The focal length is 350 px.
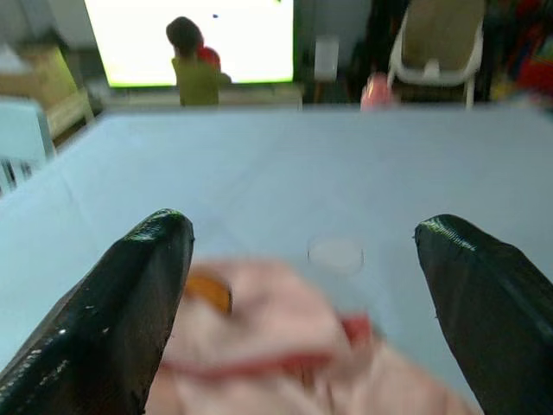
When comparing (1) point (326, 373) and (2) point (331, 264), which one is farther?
(2) point (331, 264)

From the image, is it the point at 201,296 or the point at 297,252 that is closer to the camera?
the point at 201,296

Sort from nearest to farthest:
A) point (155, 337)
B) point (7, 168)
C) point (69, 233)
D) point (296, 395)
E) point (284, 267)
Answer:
point (155, 337), point (296, 395), point (284, 267), point (69, 233), point (7, 168)

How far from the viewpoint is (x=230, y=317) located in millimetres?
216

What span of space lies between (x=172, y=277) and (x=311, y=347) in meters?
0.141

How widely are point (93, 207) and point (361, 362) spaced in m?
0.338

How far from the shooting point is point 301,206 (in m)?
0.392

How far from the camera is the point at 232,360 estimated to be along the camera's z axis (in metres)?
0.194

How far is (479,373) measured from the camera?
0.245ft

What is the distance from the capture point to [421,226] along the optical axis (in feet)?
0.338

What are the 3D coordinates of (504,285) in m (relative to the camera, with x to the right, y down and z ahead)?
(0.043, 0.016, 0.067)

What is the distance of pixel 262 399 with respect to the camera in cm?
18.4

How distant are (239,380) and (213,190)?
0.884 ft

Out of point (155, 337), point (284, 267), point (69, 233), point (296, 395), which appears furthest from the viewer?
point (69, 233)

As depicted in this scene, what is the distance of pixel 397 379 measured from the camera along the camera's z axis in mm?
202

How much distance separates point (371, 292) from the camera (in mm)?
272

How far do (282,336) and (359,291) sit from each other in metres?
0.092

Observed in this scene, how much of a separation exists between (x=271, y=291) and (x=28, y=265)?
0.244m

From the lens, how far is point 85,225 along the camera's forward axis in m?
0.376

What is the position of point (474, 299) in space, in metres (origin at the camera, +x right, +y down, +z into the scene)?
(0.042, 0.021, 0.075)

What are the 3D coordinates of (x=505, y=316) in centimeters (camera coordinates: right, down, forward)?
(4.3, 2.1, 6.6)

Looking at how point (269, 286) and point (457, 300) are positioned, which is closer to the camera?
point (457, 300)
